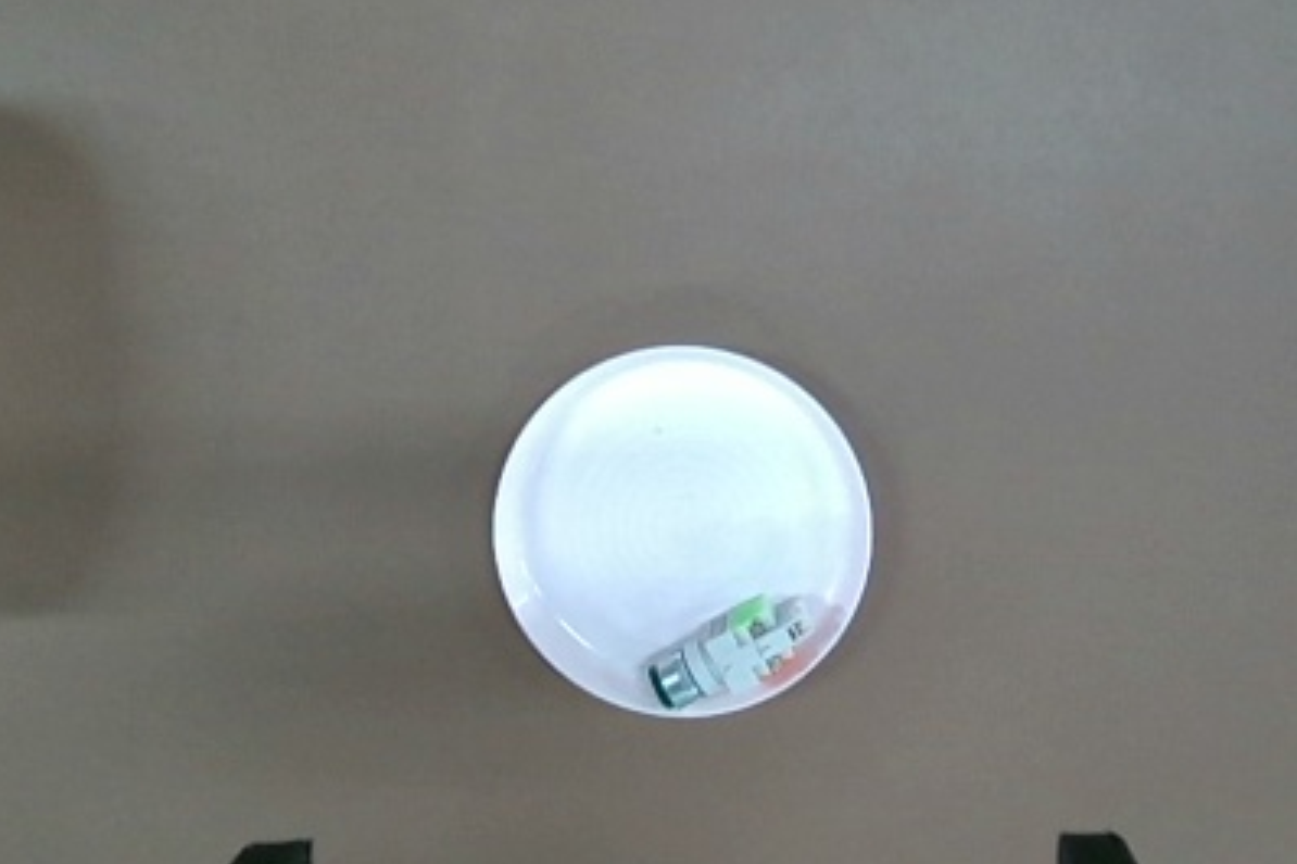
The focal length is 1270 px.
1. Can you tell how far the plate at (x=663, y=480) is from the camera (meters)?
Looks like 0.624 m.
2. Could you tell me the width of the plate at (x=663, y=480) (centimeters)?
About 18.6 cm, judging by the image.
